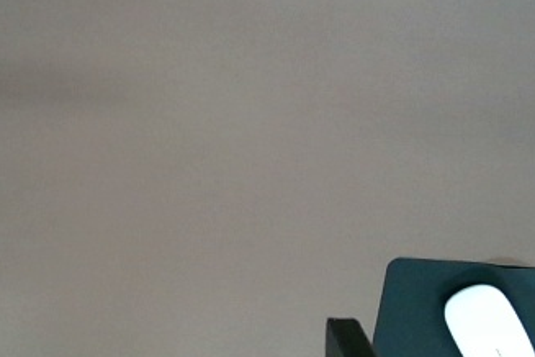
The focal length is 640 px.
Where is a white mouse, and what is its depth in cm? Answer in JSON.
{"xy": [488, 331], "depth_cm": 54.6}
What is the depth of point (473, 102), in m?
0.500
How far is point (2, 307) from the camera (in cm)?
57.3
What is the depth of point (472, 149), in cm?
51.4
